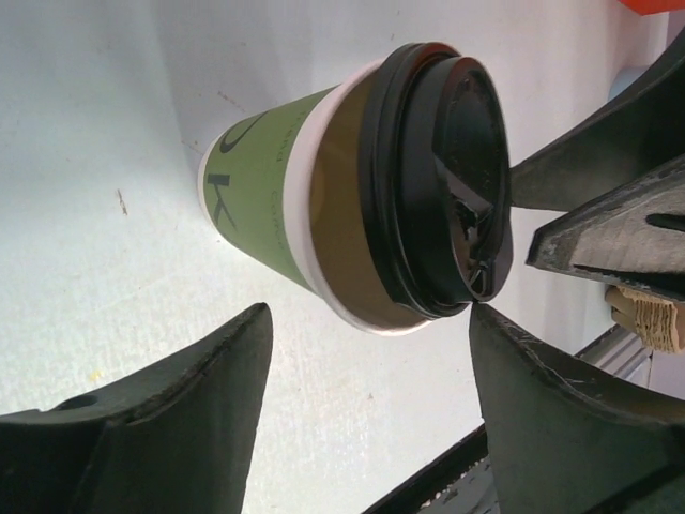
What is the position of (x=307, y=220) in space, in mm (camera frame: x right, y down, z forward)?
(-9, -9, 120)

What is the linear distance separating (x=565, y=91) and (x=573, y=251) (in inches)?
12.79

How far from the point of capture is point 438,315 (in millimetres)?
126

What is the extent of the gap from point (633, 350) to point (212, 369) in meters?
0.71

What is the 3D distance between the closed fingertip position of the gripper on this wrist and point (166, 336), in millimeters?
115

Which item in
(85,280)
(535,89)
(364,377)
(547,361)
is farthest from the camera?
(535,89)

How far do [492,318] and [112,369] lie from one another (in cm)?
16.7

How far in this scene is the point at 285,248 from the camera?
0.14 metres

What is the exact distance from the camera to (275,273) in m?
0.25

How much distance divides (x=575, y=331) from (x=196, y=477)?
1.663 feet

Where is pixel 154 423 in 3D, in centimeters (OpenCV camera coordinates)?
(-2.9, 2.5, 7.2)

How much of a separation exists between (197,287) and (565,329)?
41.2 centimetres

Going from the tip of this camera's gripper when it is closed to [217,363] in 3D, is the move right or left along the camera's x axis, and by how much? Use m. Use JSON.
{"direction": "left", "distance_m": 0.035}

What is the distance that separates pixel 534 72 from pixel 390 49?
0.16 meters

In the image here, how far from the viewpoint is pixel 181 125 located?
0.21 meters

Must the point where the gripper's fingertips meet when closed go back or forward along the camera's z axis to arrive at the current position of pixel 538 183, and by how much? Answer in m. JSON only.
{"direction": "forward", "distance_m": 0.044}

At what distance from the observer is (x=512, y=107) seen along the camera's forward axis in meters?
0.35

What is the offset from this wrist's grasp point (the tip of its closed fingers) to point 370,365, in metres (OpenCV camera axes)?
(0.010, 0.054, 0.156)

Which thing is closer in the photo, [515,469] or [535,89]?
[515,469]

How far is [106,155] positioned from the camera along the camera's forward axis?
191mm

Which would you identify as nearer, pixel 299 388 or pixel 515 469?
pixel 515 469

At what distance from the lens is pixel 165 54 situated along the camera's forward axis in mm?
198

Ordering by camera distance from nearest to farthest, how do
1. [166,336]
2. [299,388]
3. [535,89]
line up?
[166,336] < [299,388] < [535,89]

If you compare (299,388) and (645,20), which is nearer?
(299,388)

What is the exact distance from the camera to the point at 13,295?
180 millimetres

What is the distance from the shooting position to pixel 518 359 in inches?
3.77

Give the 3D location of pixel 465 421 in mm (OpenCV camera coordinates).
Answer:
(106, 142, 390)
